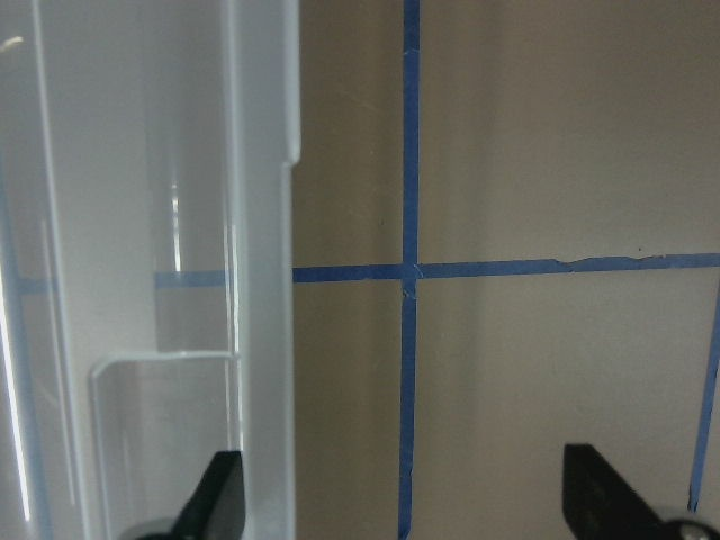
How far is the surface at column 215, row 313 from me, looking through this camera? 33.3 cm
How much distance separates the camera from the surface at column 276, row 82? 30.9 cm
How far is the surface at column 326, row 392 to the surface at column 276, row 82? 20.1 cm
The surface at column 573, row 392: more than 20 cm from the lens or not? yes
